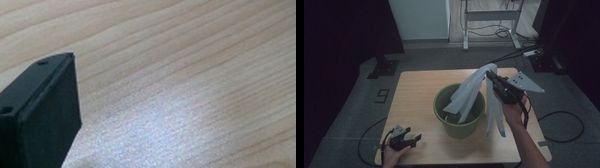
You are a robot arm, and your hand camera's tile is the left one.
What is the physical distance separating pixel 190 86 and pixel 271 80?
0.134ft

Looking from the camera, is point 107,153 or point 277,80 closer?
point 107,153

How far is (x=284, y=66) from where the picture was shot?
0.526 feet

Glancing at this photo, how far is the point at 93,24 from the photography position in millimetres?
166

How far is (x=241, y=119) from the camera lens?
5.57 inches

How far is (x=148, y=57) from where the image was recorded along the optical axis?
0.157 meters

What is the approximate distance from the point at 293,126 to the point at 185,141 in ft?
0.165

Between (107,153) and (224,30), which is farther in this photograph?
(224,30)

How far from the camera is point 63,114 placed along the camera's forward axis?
95mm

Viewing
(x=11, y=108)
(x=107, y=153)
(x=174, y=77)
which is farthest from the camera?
(x=174, y=77)

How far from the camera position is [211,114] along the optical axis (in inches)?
5.58

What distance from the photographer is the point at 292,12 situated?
0.183m

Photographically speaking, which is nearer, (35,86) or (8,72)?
(35,86)

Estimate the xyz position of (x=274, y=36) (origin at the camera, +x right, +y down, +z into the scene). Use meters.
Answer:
(0.068, -0.026, 0.171)

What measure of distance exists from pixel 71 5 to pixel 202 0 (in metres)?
0.071

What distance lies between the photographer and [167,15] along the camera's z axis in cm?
17.3

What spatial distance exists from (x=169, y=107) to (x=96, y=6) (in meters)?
0.069

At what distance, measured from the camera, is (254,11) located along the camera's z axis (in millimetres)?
181

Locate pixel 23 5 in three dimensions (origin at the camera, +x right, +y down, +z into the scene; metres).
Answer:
(-0.062, -0.040, 0.169)

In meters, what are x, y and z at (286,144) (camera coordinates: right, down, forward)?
(0.060, 0.026, 0.136)

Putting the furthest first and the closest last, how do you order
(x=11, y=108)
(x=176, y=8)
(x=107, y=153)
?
1. (x=176, y=8)
2. (x=107, y=153)
3. (x=11, y=108)

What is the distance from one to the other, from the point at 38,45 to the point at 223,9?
9.9 centimetres

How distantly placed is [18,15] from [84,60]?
43mm
